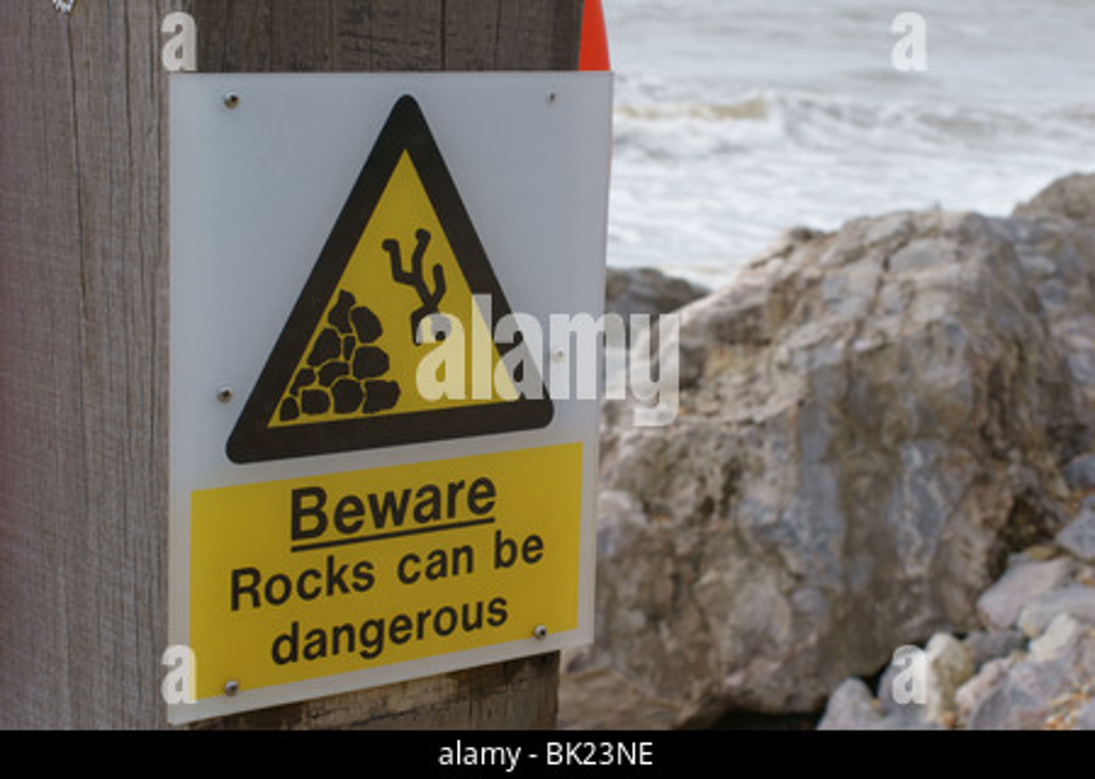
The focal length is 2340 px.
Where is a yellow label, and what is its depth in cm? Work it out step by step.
Position in the image: (380, 565)
Opposite edges: (191, 604), (580, 522)
Size in the image = √((580 - 191)² + (604 - 522)²) = 398 px
Actual size ≈ 26.1 cm
Distance from the camera = focal length · actual size / size in the image = 2340 · 26.1 / 398 = 153.5 cm
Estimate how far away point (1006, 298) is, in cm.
376.7
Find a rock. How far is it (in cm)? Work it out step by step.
Position in the image: (835, 466)
Opposite edges: (582, 719), (1064, 222)
Size in the image = √((1064 - 582)² + (719 - 222)²) = 692 px
Actual size ≈ 106.9 cm
Distance from the camera = focal length · actual size / size in the image = 2340 · 106.9 / 692 = 361.5 cm
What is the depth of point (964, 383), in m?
3.592
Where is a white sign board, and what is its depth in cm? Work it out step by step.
Position in the image: (380, 376)
Opposite edges: (337, 692), (414, 79)
Size in the image = √((414 - 337)² + (692 - 79)²) = 618 px
Actual size ≈ 39.7 cm
Distance from the camera = focal length · actual size / size in the image = 2340 · 39.7 / 618 = 150.3 cm
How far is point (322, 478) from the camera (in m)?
1.492
